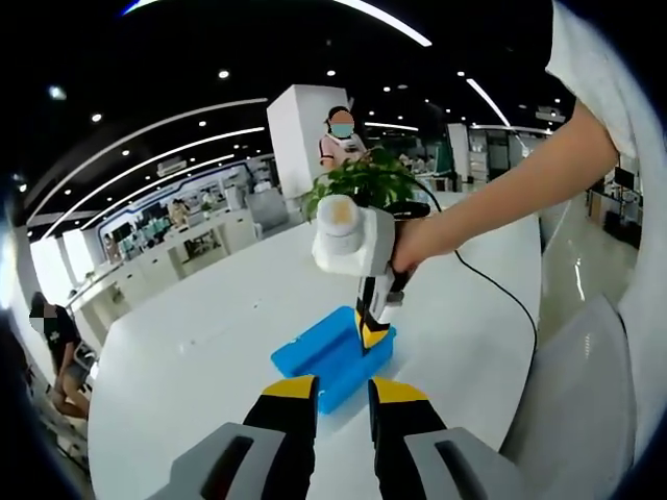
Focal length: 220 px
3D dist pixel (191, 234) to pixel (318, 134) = 2.12 m
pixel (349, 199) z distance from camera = 0.18 m
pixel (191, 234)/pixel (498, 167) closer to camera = pixel (191, 234)
